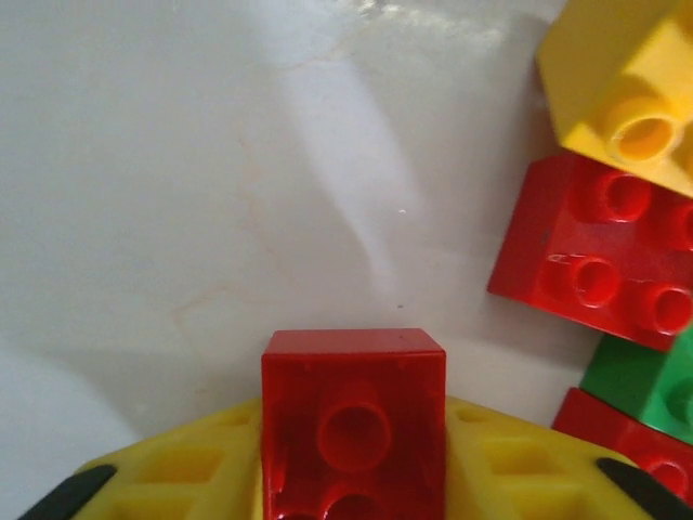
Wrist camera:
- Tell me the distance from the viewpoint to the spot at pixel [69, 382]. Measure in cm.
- The camera is 9.0 centimeters from the spot at pixel [69, 382].
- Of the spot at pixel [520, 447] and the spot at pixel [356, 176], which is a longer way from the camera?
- The spot at pixel [356, 176] sits farther back.
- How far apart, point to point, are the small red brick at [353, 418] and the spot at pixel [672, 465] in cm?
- About 6.4 centimeters.
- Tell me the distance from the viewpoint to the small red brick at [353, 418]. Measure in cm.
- Its depth is about 7.5 centimeters.
